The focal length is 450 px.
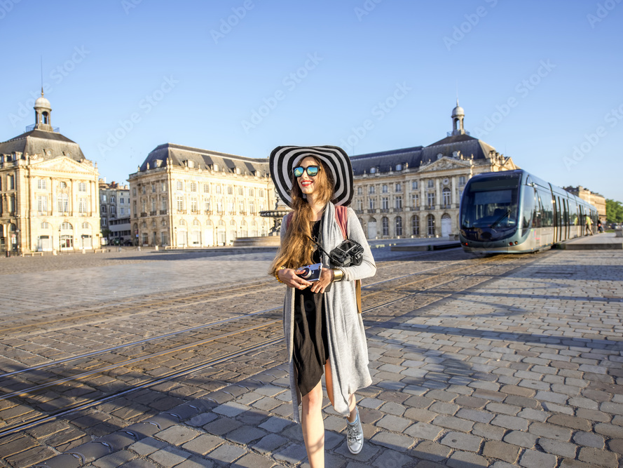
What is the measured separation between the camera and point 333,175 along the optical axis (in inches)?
105

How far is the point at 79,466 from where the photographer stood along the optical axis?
8.87 feet

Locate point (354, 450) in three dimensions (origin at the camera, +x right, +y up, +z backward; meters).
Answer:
(0.26, -1.28, -2.63)

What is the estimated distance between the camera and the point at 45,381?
429 centimetres

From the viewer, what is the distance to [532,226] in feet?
57.7

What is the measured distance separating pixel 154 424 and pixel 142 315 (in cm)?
466

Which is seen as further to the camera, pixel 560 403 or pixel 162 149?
pixel 162 149

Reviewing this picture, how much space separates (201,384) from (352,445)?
6.12ft

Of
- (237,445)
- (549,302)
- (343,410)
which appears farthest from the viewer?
(549,302)

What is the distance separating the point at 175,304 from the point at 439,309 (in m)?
4.95

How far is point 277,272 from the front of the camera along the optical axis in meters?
2.39

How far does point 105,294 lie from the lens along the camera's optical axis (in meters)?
10.6

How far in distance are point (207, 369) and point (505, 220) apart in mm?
14788

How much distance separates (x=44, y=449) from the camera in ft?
9.66

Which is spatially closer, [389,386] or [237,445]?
[237,445]

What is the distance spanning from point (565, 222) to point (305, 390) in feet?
88.5

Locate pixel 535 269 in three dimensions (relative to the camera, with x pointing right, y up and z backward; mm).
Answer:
(6591, -1051, -12927)

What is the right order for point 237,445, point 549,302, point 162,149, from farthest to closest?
point 162,149 → point 549,302 → point 237,445

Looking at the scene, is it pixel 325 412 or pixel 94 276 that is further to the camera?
pixel 94 276

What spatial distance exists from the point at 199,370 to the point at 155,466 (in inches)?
69.6

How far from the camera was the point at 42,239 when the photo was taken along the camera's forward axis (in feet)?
198

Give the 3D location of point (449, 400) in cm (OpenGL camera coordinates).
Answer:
(107, -128, -342)

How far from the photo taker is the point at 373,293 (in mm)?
9057
